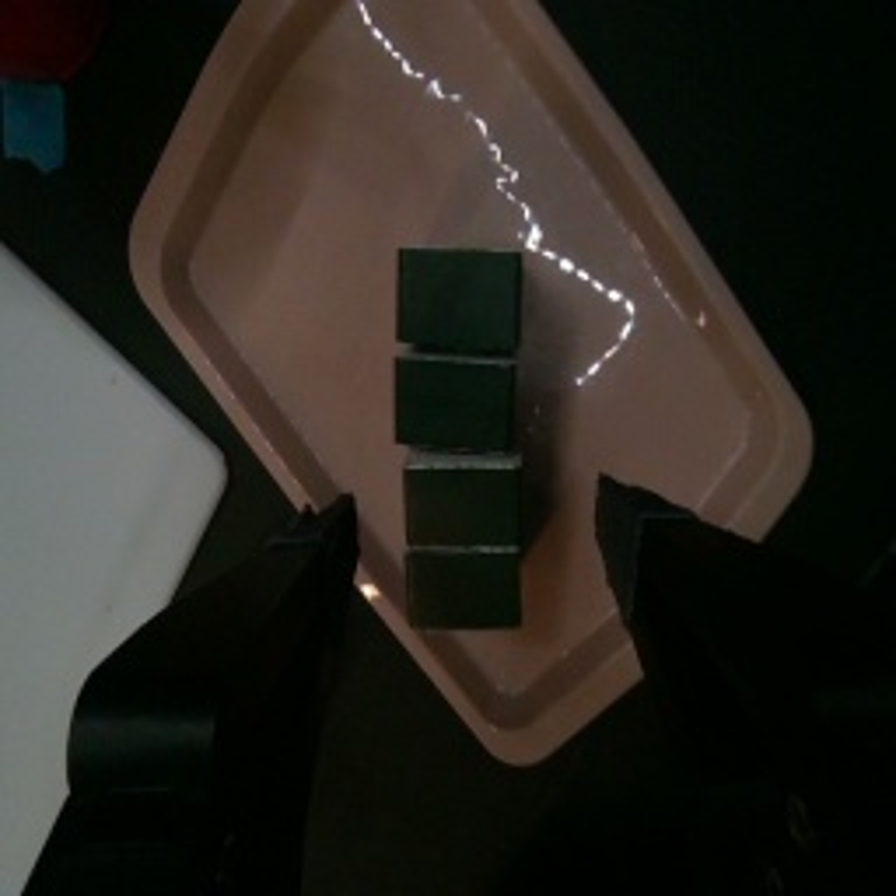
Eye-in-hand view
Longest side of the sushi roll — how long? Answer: 34 millimetres
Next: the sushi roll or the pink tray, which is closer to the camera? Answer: The sushi roll
